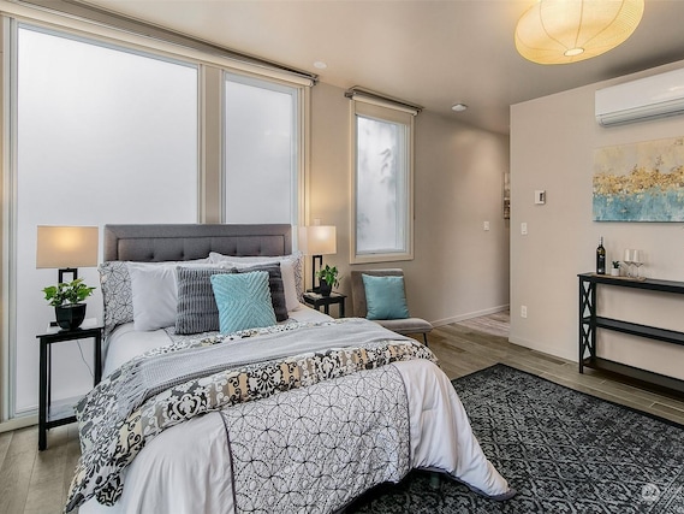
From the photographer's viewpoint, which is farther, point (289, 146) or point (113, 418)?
point (289, 146)

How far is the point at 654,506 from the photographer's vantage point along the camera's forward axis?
1717 millimetres

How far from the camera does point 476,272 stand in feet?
17.4

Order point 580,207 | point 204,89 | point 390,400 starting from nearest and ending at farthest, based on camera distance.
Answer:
point 390,400 → point 204,89 → point 580,207

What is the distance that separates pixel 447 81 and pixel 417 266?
209 cm

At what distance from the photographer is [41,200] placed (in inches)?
98.1

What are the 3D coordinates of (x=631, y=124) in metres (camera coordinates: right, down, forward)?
(2.55, -1.16, 3.22)

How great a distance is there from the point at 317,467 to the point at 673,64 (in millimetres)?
4005

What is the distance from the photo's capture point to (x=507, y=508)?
67.1 inches

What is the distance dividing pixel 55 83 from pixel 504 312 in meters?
5.82

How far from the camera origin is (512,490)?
1797mm

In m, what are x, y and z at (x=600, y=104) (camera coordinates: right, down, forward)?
(2.29, -1.35, 3.24)

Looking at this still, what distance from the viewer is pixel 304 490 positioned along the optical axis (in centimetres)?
140

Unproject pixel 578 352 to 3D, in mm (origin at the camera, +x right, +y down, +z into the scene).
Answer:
(2271, 910, 3512)

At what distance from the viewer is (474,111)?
4559 millimetres

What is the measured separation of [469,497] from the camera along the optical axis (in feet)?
5.84

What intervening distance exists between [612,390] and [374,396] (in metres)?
2.54

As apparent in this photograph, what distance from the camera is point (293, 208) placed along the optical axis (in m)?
3.56

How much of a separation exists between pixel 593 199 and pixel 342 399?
10.7 ft

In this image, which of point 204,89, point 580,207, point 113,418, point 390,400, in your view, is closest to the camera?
point 113,418

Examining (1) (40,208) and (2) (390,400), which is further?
(1) (40,208)

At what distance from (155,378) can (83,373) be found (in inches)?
66.8

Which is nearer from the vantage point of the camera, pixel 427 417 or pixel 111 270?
pixel 427 417
